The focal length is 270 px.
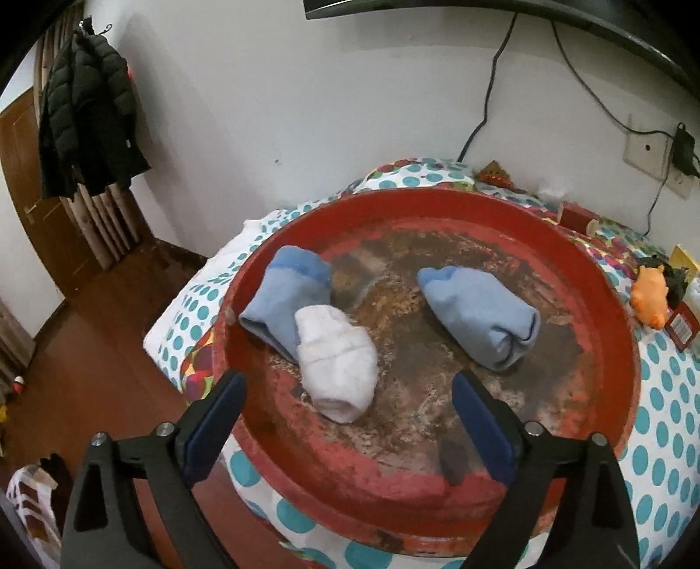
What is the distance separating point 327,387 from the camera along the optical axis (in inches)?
5.30

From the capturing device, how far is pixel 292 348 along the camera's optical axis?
0.567 feet

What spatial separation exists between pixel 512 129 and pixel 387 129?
226 millimetres

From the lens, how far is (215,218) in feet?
3.175

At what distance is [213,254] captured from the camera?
3.971 ft

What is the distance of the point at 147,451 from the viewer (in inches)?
2.00

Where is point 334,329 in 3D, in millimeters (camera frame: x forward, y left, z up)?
(156, 9, -19)

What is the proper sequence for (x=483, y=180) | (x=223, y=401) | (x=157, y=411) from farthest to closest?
(x=157, y=411) → (x=483, y=180) → (x=223, y=401)

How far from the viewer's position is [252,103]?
0.514 metres

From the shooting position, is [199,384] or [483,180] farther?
[483,180]

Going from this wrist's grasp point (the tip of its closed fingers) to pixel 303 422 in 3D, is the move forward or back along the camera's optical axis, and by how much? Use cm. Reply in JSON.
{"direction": "forward", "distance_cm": 2.1}

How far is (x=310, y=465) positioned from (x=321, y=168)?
23.10 inches

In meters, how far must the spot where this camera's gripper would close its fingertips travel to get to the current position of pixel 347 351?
0.017

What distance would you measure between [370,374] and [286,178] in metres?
0.638

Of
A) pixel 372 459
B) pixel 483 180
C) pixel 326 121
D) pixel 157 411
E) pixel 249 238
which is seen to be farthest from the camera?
pixel 157 411

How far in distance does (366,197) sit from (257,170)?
1.760 feet

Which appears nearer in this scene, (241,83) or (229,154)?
(241,83)

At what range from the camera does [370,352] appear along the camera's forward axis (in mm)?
149

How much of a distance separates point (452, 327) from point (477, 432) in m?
0.093

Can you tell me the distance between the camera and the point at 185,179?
89.8 cm

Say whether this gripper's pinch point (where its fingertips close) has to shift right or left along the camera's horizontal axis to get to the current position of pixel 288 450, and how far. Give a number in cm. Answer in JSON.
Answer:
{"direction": "left", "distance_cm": 3.5}

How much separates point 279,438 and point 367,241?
0.685 feet

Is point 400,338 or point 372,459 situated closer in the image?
point 372,459

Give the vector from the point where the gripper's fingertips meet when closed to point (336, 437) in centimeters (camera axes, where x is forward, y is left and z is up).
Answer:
(1.3, 0.7, -4.7)

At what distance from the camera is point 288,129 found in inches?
20.74

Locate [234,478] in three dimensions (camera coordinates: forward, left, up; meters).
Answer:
(0.130, 0.071, -0.113)

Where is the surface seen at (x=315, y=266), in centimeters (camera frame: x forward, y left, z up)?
(19.3, 2.4, 2.2)
